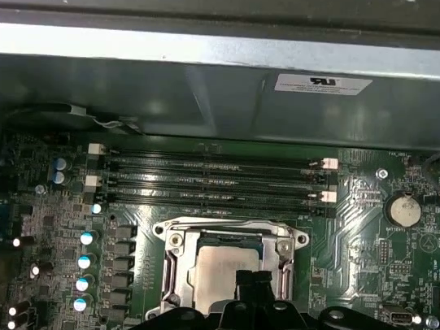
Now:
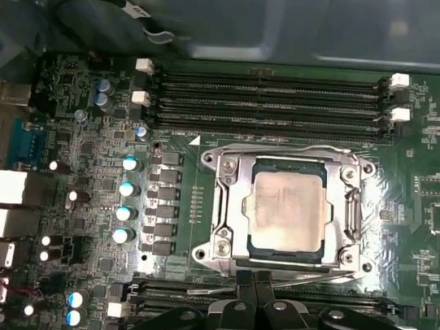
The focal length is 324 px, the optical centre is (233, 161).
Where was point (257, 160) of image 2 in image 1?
[202, 233]
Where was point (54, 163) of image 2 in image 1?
[17, 240]
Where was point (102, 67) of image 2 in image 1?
[60, 143]
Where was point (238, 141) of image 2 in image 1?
[186, 214]
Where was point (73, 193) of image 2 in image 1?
[36, 268]
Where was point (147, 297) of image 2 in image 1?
out of view
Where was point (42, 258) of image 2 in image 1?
[10, 327]
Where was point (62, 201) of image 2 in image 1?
[27, 270]
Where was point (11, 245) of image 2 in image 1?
out of view
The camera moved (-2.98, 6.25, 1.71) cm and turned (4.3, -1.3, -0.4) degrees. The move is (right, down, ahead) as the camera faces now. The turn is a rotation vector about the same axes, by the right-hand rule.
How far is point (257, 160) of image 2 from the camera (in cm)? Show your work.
Same point in image 1: (202, 233)
Lens distortion: small
With the camera's turn undone = (202, 233) rotated by (-4.3, 1.3, 0.4) degrees = (208, 259)
Parallax in y = 259 - 160 = 99 px
Pixels from centre = 259 - 161 = 98 px
Depth = (focal length · move down - pixels from centre · move ahead) / parallax = (324 · 6.25 - 98 · 1.71) / 99 = (2025 - 167.58) / 99 = 1857.42 / 99 = 18.8 cm
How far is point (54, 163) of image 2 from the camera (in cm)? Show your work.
Same point in image 1: (17, 240)
Lens distortion: small
With the camera's turn undone = (17, 240) rotated by (-4.3, 1.3, 0.4) degrees = (22, 263)
Parallax in y = 263 - 163 = 100 px
Pixels from centre = 263 - 161 = 102 px
Depth = (focal length · move down - pixels from centre · move ahead) / parallax = (324 · 6.25 - 102 · 1.71) / 100 = (2025 - 174.42) / 100 = 1850.58 / 100 = 18.5 cm
